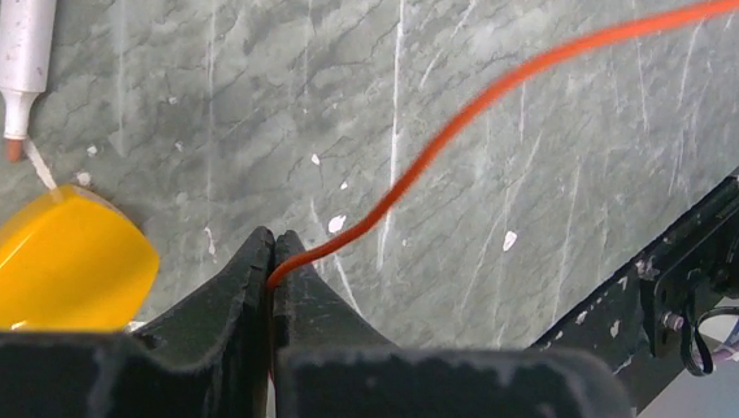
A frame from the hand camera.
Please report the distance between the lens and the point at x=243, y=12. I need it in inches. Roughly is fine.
7 inches

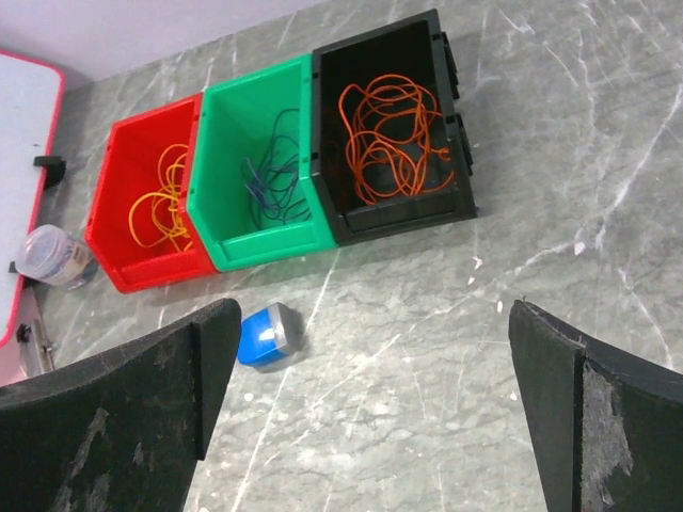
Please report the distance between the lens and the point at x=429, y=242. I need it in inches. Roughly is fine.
16 inches

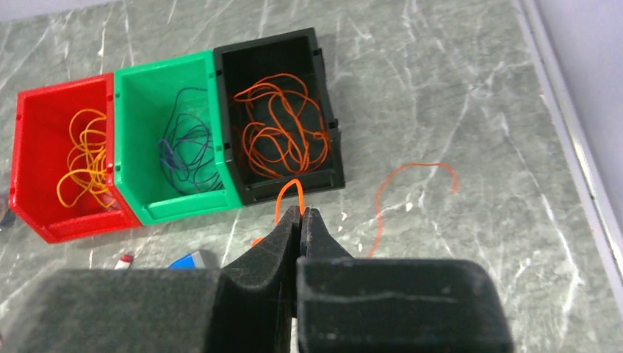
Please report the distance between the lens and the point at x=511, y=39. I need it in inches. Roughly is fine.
17 inches

